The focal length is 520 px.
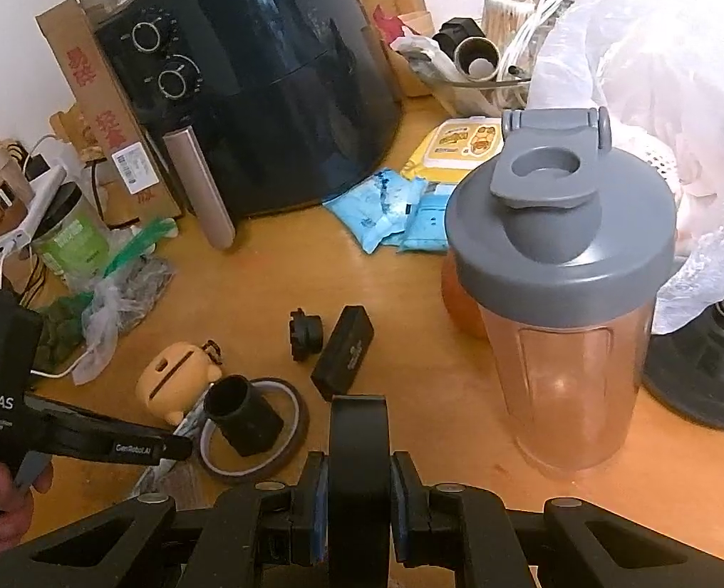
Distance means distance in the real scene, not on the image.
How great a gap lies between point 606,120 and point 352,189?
15.55 inches

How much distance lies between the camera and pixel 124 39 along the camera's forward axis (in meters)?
0.440

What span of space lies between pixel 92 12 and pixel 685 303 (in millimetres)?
609

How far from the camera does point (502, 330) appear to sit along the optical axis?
0.207 m

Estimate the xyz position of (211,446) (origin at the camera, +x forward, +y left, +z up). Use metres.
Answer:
(0.380, 0.114, -0.113)

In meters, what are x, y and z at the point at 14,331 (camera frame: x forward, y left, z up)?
(0.255, 0.195, -0.017)

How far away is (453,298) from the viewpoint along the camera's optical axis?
1.185 feet

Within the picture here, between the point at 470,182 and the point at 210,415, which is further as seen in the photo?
the point at 210,415

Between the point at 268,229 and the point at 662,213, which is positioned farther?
the point at 268,229

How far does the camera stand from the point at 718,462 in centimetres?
25.1

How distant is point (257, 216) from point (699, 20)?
58.4 centimetres

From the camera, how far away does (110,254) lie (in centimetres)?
60.9

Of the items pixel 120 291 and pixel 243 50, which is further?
pixel 120 291

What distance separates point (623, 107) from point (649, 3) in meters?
0.093

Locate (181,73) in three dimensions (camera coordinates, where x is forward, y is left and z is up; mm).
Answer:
(447, 165, 206)

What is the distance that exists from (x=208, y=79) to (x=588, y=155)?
406mm

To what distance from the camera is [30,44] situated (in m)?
0.927

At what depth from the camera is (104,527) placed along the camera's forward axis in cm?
7.6

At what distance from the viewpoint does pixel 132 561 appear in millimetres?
64

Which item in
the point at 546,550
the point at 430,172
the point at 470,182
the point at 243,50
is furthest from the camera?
the point at 430,172

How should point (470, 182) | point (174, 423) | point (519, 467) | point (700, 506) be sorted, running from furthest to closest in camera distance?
point (174, 423) > point (519, 467) > point (700, 506) > point (470, 182)

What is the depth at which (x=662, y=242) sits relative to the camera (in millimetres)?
161

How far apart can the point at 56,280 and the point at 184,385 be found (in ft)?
1.427
